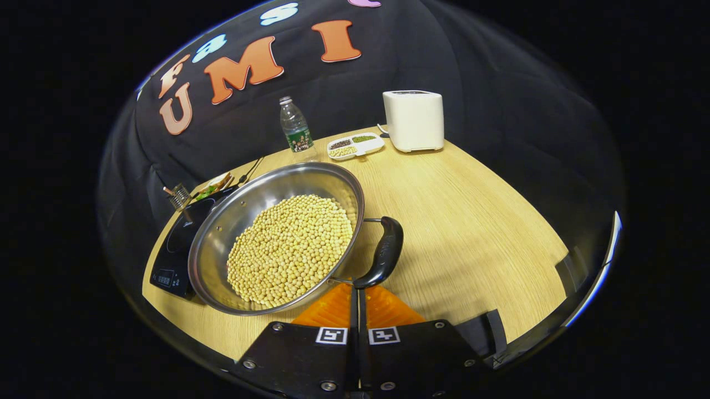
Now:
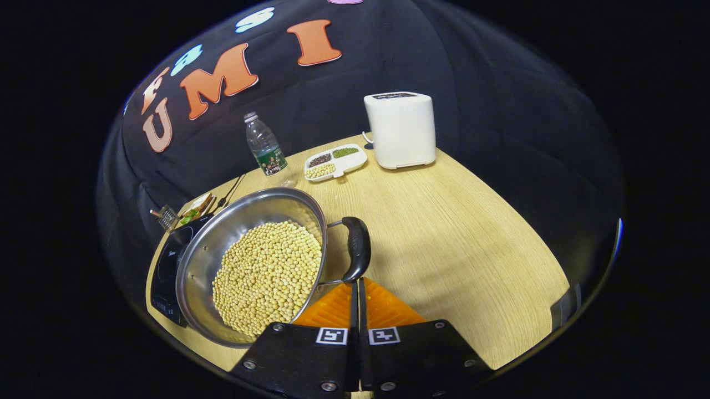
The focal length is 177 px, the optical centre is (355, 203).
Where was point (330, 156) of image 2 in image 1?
[350, 141]
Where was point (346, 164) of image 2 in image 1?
[366, 147]
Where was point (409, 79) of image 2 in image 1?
[421, 79]
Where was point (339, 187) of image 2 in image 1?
[360, 164]
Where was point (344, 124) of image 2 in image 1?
[361, 117]
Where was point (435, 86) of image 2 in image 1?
[444, 86]
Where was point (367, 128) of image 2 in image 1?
[383, 121]
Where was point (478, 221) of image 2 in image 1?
[479, 191]
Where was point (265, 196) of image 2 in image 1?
[301, 169]
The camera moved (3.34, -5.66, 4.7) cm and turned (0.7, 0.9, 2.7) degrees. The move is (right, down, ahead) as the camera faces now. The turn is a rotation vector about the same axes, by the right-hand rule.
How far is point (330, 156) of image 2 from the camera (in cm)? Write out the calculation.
Match in image 1: (350, 141)
Lens distortion: too large to triangulate
Depth ≈ 44.0 cm
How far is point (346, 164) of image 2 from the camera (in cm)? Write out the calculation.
Match in image 1: (366, 147)
Lens distortion: too large to triangulate
Depth ≈ 37.5 cm
